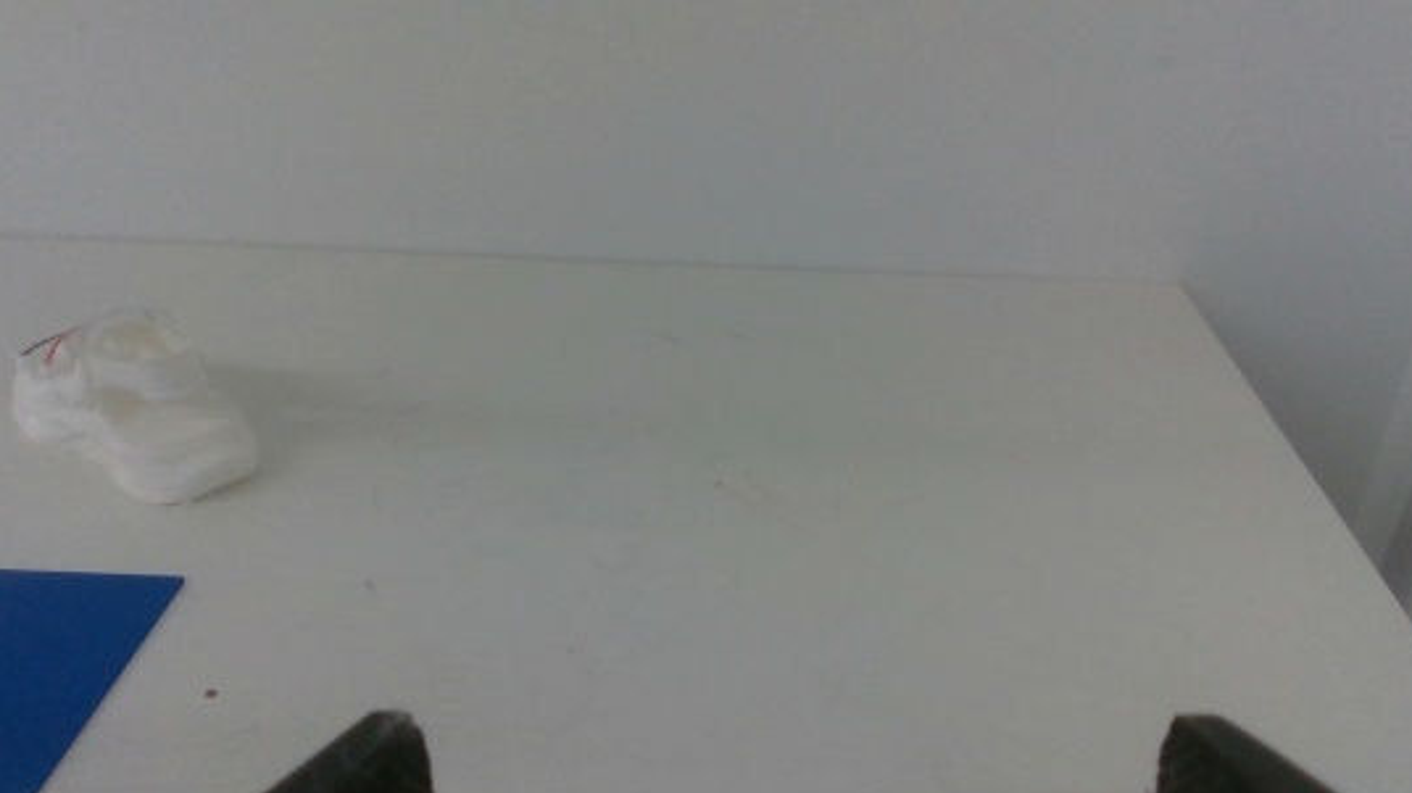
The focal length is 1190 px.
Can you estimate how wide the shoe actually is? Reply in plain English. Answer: For the shoe, the width is 0.052m.
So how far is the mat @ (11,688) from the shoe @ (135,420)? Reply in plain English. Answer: The 3D distance between the mat and the shoe comes to 0.126m.
